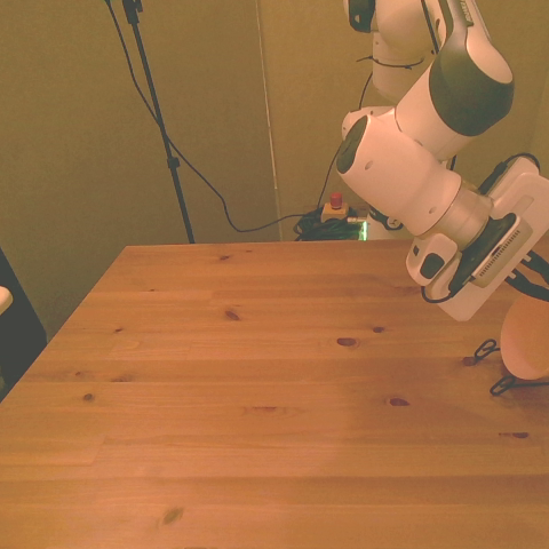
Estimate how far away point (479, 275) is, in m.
0.555
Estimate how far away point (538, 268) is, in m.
0.559
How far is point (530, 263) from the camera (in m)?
0.557
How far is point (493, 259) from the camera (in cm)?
54.8
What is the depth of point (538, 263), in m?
0.557
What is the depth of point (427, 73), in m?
0.505
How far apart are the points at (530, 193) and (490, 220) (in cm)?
5.3
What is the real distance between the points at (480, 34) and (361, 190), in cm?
22.0
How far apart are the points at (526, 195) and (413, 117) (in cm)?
15.9
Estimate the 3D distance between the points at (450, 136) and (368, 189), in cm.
11.0
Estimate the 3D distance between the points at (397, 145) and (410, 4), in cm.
24.3
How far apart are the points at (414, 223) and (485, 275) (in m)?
0.115
